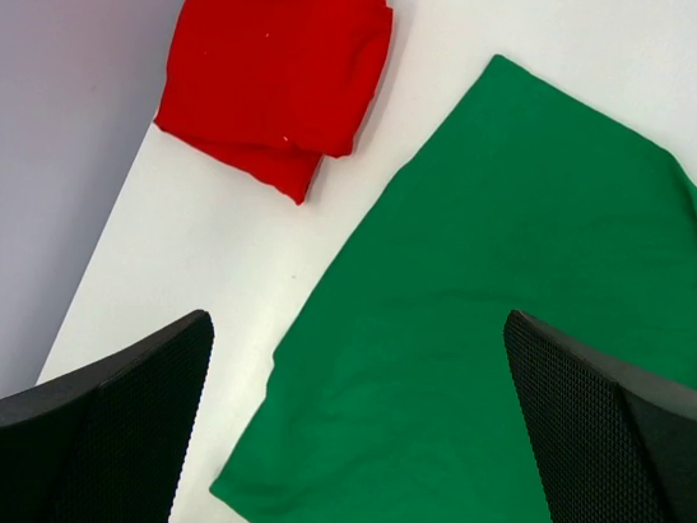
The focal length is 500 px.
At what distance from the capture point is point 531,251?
1.335ft

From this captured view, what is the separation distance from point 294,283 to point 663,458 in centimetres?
41.1

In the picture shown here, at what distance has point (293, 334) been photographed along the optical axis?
0.463 metres

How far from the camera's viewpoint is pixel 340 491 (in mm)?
430

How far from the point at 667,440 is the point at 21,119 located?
1.799 ft

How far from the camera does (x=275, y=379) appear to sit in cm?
46.2

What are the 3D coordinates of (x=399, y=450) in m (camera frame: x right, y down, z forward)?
(0.043, 0.160, 0.419)

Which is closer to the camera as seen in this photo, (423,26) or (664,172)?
(664,172)

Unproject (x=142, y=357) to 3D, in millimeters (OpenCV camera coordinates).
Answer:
(-45, 21, 109)

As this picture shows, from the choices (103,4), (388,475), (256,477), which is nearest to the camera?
(388,475)

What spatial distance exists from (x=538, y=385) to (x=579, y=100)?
36.2cm

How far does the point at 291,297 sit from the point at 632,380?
0.395 meters

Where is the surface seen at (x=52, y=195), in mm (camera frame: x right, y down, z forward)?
(-304, -67, 523)

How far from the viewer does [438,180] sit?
1.445 ft

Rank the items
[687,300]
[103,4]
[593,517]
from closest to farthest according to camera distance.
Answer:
[593,517] < [687,300] < [103,4]

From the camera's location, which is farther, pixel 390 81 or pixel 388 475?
pixel 390 81

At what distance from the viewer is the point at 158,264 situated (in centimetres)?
52.6

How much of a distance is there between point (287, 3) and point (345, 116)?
0.384ft

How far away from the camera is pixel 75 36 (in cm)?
47.9

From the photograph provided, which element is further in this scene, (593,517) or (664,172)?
(664,172)

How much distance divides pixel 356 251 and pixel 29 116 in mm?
328

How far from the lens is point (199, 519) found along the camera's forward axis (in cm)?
47.2

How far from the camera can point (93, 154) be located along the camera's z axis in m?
0.543
